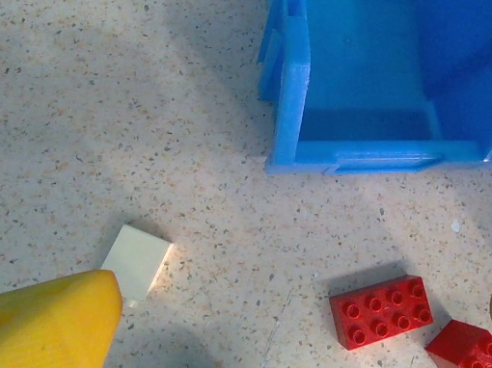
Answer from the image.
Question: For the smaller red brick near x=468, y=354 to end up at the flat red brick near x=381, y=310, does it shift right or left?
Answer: left

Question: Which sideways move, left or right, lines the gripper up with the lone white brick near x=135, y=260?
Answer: left

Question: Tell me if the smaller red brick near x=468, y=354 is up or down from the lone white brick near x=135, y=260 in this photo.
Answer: down

